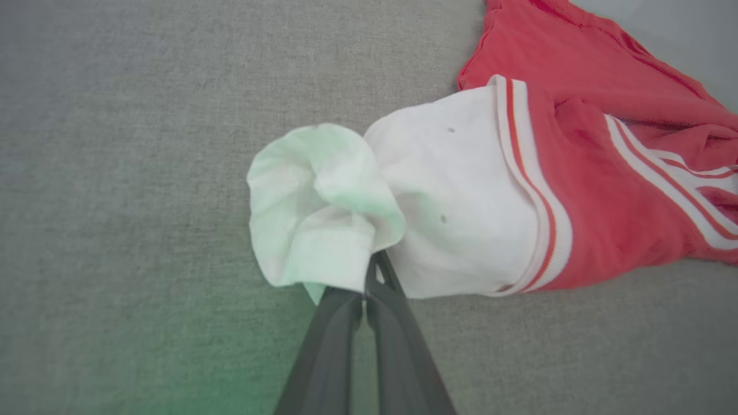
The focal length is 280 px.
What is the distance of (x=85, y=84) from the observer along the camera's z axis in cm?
11.8

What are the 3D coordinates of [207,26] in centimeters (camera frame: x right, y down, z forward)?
(-8.6, -9.3, 14.8)

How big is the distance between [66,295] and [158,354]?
36 millimetres

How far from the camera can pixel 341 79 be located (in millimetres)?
144

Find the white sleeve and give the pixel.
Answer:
(311, 219)

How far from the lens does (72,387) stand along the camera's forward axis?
0.078 metres

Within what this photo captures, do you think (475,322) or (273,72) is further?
(273,72)

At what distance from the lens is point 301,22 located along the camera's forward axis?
16.0cm

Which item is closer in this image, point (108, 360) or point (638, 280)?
point (108, 360)

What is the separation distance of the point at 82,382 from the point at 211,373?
38mm

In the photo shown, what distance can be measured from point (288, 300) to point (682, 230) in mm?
177

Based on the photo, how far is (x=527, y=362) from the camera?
0.353 ft

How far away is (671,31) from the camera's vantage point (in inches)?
9.81

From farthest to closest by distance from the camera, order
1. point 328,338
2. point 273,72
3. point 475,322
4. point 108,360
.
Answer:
1. point 273,72
2. point 475,322
3. point 108,360
4. point 328,338

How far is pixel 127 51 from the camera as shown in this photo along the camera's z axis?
13.2 cm

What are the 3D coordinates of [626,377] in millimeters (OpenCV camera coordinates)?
(110, 76, 112)

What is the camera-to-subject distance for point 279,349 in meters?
0.092

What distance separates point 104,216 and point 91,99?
59 mm
